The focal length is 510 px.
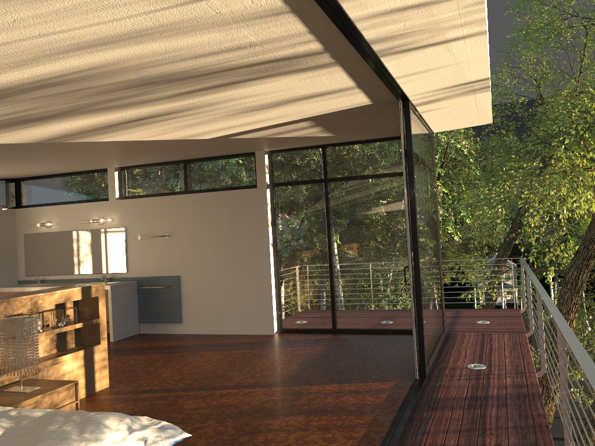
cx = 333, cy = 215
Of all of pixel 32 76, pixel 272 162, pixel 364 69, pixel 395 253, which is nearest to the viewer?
pixel 32 76

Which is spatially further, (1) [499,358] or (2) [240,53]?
(1) [499,358]

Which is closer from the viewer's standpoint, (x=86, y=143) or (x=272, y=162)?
(x=86, y=143)

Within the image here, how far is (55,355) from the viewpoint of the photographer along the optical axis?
14.7 ft

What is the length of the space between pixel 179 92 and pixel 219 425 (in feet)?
7.69

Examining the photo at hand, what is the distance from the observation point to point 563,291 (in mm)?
8530

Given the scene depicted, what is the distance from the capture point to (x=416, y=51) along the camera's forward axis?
352 centimetres

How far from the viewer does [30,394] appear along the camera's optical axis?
354 cm

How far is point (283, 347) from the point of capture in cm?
607

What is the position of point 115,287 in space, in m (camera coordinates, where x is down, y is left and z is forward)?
(0.99, 3.00, 7.09)

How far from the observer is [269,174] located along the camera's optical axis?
23.0 feet

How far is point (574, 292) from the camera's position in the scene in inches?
331

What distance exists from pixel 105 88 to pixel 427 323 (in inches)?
133

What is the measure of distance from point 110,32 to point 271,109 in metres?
1.79

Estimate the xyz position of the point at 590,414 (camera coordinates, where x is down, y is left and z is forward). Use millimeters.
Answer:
(5114, -6600, 13188)

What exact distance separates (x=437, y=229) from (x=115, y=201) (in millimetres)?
4755

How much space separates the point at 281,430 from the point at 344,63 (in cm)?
254

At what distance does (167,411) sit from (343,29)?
3156 mm

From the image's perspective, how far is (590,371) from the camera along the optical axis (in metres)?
1.94

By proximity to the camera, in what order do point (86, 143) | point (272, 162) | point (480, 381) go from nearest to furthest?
1. point (86, 143)
2. point (480, 381)
3. point (272, 162)

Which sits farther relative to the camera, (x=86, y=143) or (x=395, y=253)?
(x=395, y=253)

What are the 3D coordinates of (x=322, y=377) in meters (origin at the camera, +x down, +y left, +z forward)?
(1.50, 0.11, 4.76)

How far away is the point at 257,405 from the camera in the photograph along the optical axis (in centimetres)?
408
